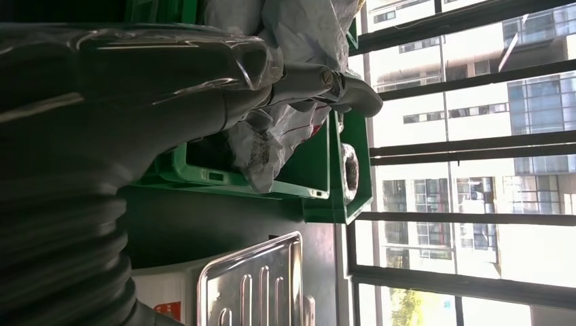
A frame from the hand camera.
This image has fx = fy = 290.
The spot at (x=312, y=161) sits 63 cm from the camera.
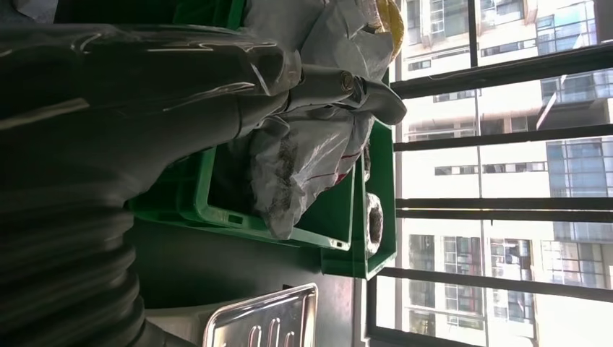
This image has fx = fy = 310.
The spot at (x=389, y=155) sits 94 cm from the camera.
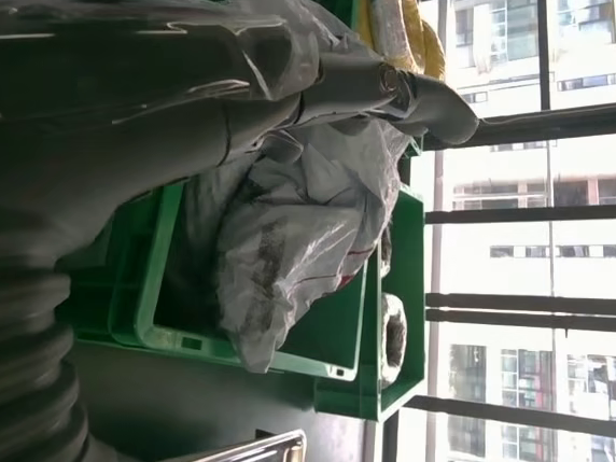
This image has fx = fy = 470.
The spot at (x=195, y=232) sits 44 cm from the camera.
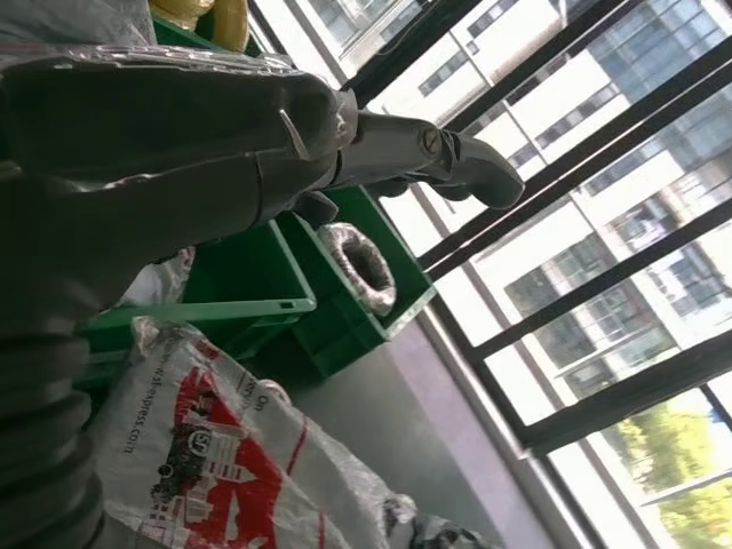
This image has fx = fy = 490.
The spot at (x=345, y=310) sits 66 cm from the camera.
